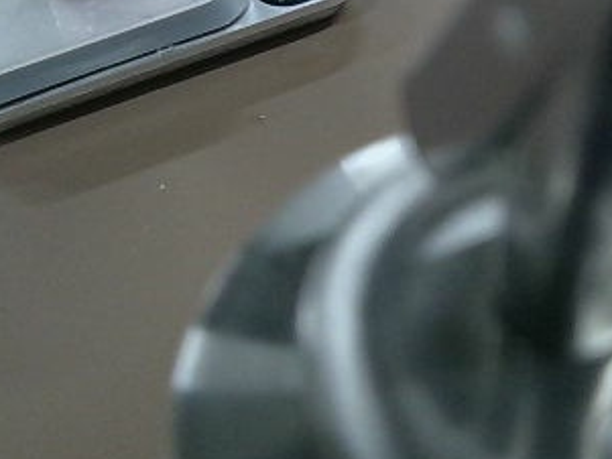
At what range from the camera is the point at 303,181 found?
383 millimetres

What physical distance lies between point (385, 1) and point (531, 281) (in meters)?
0.35

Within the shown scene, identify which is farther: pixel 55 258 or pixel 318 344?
pixel 55 258

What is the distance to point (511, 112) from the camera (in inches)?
3.95

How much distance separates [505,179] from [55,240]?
30.5cm

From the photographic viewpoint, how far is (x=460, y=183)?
0.12 metres

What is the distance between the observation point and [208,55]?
0.43m

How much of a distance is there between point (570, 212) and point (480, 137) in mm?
17

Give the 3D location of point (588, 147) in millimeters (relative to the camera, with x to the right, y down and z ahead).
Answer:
(28, -8, 92)

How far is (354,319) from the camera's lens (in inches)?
4.87

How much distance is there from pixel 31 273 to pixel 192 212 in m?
0.07

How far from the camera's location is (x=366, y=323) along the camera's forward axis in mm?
123

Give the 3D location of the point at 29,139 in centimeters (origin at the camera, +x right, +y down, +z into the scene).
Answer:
(-12.2, -4.1, 43.1)

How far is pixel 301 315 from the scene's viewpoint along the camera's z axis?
0.13m

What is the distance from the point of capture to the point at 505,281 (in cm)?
11.7

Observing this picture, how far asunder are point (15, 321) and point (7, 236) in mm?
44

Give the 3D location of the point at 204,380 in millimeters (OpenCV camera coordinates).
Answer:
(-14, 22, 138)

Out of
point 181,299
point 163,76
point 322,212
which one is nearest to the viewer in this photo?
point 322,212

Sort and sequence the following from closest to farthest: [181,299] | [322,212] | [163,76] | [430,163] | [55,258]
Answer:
1. [430,163]
2. [322,212]
3. [181,299]
4. [55,258]
5. [163,76]

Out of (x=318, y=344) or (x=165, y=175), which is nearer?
(x=318, y=344)

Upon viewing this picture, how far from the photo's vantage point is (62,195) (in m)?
0.41

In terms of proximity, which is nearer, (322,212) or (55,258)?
(322,212)
